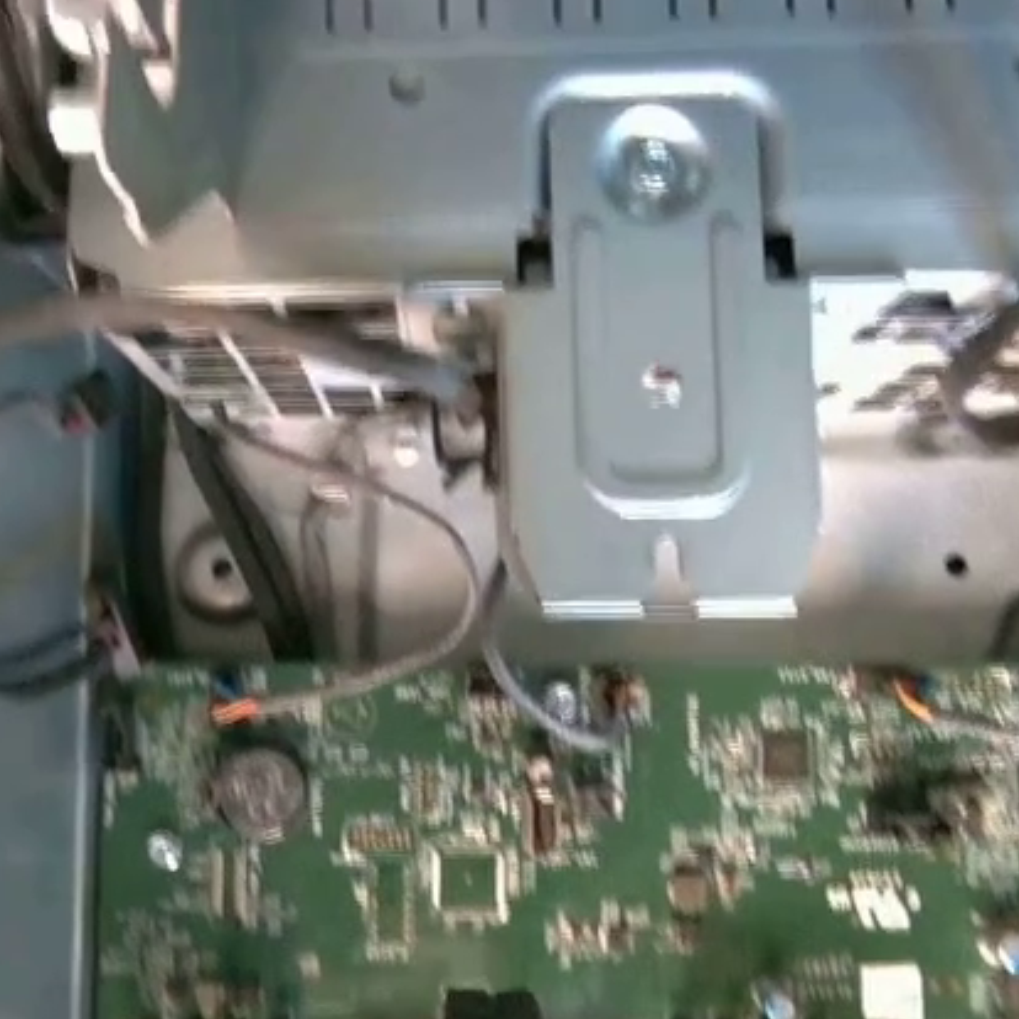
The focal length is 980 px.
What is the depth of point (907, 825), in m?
0.21
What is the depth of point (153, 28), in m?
0.12
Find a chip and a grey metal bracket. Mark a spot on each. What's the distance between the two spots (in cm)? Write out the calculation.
Chip: pixel (786, 749), depth ≈ 22.6 cm
Grey metal bracket: pixel (655, 392), depth ≈ 15.2 cm
Offset across the image ≈ 8.6 cm
Depth offset = 22.6 − 15.2 = 7.4 cm
Distance = √(offset across the image² + depth offset²) = √(8.6² + 7.4²) = 11.3 cm
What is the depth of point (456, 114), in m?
0.16
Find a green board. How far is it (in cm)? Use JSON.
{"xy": [715, 872], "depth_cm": 22.5}
